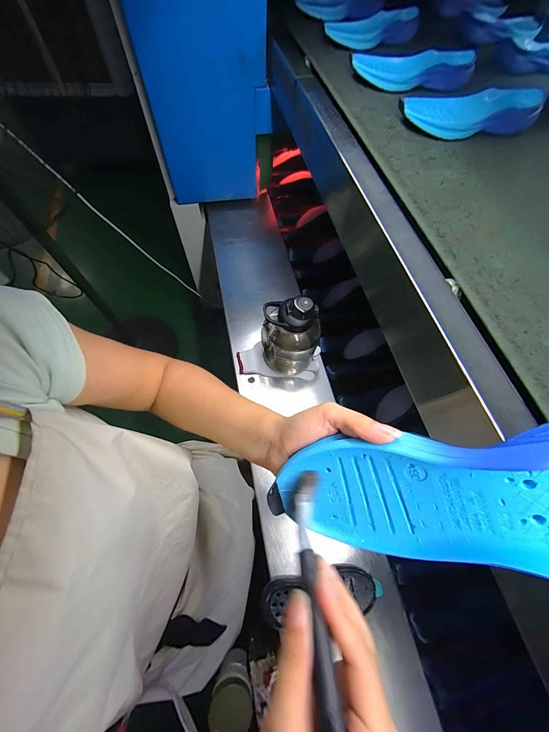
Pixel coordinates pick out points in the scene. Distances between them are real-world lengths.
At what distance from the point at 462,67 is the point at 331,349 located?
642 millimetres

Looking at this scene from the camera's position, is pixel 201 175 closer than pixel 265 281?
No

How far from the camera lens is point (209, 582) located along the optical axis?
14.02 inches

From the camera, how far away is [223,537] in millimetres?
382

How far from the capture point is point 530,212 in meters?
0.388

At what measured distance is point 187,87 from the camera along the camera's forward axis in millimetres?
773

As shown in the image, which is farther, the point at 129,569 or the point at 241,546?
the point at 241,546

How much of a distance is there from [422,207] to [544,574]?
418 mm

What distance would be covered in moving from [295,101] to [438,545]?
801 mm

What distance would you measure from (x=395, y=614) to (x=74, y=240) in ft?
6.208

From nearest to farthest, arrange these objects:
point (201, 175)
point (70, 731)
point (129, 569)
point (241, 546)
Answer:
point (70, 731), point (129, 569), point (241, 546), point (201, 175)

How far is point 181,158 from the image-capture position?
3.222 feet

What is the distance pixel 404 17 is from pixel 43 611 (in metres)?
1.151

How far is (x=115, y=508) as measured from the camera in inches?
7.43

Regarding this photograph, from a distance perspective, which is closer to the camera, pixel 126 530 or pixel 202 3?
pixel 126 530

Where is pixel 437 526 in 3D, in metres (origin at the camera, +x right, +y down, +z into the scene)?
(0.117, 0.115, 0.193)

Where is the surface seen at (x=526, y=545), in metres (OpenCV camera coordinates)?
(0.153, 0.109, 0.163)

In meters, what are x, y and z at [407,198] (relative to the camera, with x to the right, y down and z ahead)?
(0.194, -0.243, 0.390)

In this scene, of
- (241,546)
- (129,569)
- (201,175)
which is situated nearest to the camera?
(129,569)

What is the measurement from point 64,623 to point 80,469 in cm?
7.7

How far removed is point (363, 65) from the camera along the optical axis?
530mm

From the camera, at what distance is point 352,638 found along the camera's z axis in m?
0.151

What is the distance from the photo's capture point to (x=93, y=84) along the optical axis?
119.8 centimetres
